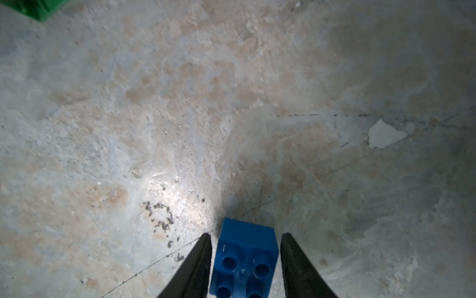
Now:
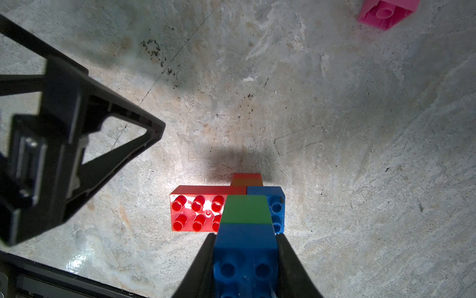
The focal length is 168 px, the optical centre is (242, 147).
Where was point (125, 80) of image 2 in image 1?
[102, 245]
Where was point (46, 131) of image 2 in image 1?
moved
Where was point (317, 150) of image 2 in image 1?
out of view
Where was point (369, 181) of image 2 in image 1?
out of view
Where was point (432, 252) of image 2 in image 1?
out of view
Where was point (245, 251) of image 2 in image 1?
moved
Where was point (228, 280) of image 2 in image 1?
moved
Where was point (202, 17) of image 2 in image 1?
[258, 198]
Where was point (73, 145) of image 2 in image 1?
moved
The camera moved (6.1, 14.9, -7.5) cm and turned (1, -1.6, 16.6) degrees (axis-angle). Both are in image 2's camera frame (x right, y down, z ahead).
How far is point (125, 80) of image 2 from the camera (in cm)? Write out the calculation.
In image 1: (102, 245)
Lens distortion: small, but non-square pixels can throw off triangulation
Depth by eye ≈ 18.0 cm
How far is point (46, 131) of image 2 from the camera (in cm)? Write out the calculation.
In image 1: it moved, so can't triangulate
Depth by eye ≈ 7.0 cm
